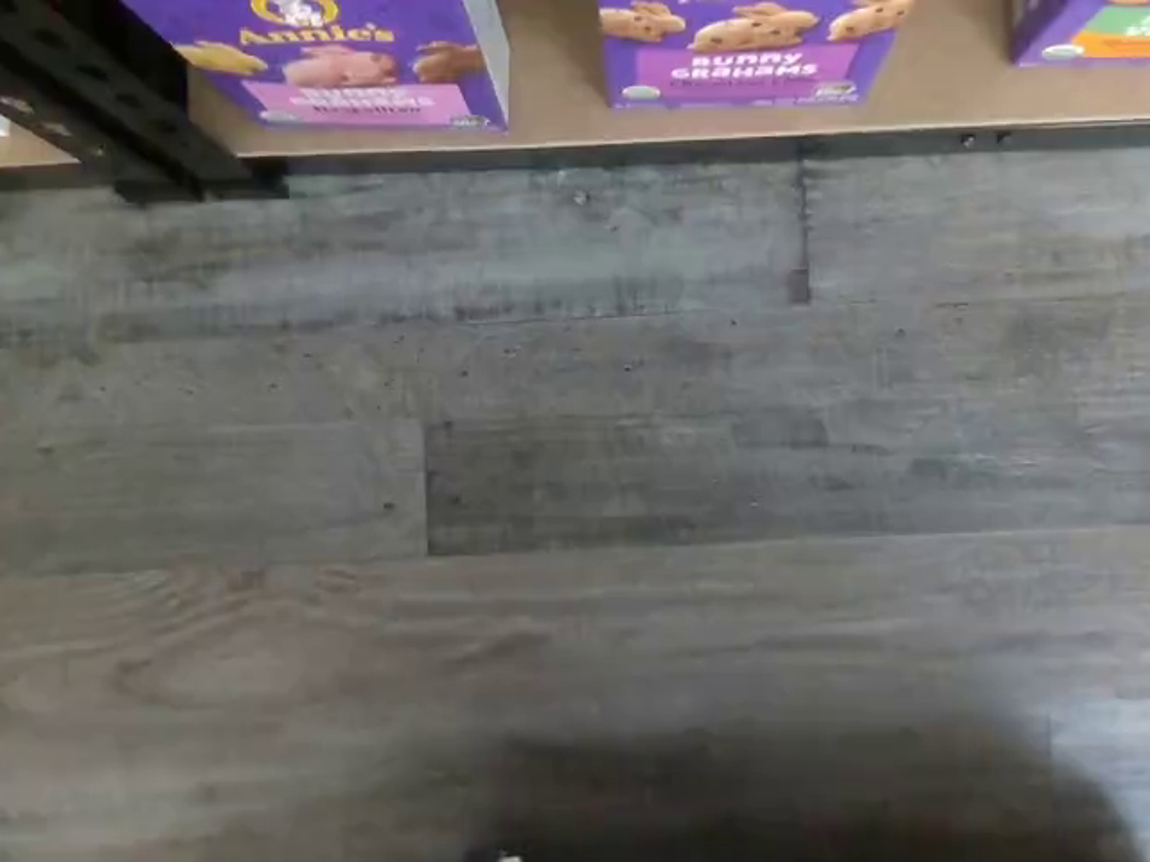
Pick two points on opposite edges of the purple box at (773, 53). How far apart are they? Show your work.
Actual span ~ 13.5 cm
Edge pixels: (604, 53), (884, 53)
Span in pixels = 884 - 604 = 280 px
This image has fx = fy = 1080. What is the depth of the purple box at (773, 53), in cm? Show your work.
Depth = focal length * actual span / span in pixels = 1080 * 13.5 / 280 = 52.1 cm
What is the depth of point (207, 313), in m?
0.683
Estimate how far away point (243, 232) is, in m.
0.685
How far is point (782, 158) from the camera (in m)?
0.668
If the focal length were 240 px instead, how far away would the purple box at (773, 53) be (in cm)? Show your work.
Depth = focal length * actual span / span in pixels = 240 * 13.5 / 280 = 11.6 cm
